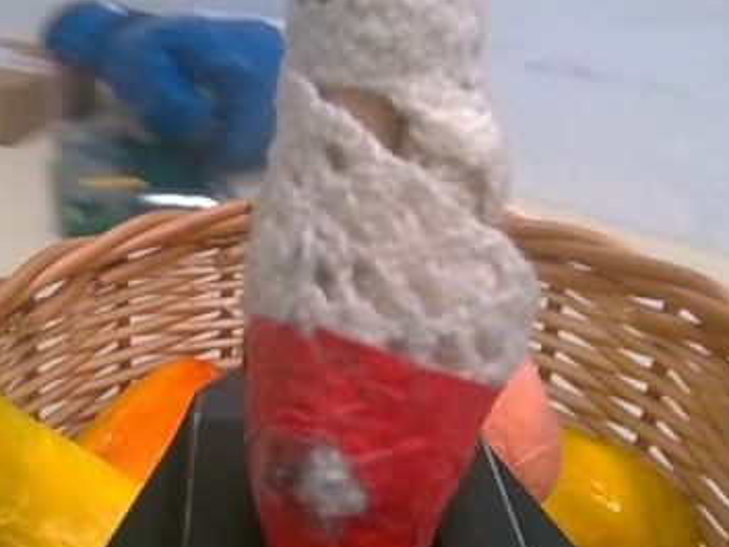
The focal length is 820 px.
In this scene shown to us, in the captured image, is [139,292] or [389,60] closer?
[389,60]

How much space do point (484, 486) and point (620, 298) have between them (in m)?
0.183

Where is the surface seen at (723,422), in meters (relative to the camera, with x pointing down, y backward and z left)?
(0.037, -0.209, -0.087)

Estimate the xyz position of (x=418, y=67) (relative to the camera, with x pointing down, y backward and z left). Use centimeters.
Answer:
(-1.5, -6.2, -0.4)

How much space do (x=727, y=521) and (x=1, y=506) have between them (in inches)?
6.59

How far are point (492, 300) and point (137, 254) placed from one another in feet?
0.642

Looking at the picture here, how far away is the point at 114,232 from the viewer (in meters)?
0.229

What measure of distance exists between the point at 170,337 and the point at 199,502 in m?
0.190

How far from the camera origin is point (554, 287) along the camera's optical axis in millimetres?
251

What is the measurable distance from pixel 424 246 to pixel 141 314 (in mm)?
198

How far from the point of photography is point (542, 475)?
0.178m

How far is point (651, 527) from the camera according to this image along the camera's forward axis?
8.50 inches

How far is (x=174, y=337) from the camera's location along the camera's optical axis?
24.9 centimetres

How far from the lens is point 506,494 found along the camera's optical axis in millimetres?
71

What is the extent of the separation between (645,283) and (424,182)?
193 mm

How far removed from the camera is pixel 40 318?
0.214 m

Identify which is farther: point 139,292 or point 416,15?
point 139,292

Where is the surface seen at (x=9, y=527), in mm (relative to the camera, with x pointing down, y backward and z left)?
(43, -130, 60)

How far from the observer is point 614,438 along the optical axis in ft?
0.815

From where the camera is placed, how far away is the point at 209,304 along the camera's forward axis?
25.7 centimetres
